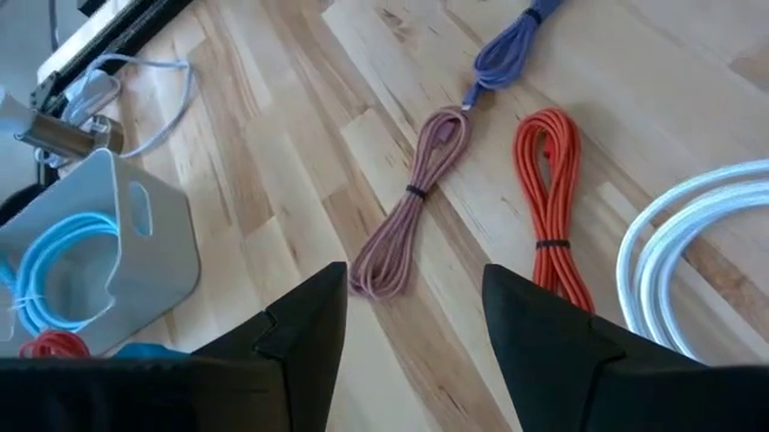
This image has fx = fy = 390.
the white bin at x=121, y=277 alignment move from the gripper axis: 21.2 centimetres to the left and 8.6 centimetres down
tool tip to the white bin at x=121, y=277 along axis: 16.3 centimetres
